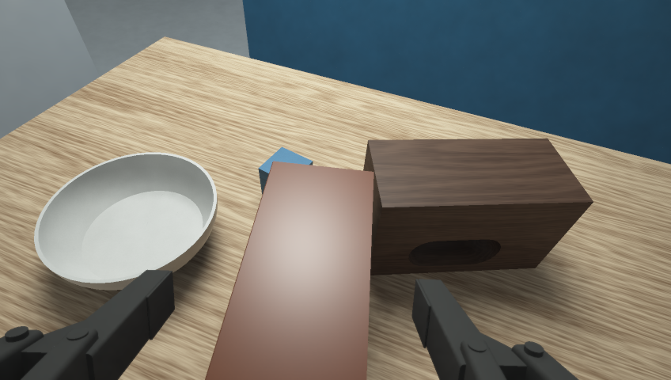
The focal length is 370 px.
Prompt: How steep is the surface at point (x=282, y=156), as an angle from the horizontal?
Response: 0°.

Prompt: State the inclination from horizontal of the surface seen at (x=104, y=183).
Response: 66°.

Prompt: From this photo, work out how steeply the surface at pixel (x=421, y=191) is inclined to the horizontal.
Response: 0°.

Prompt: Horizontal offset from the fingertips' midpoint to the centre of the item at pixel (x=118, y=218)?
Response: 150 mm.

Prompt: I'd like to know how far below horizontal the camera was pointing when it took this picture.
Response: 47°.

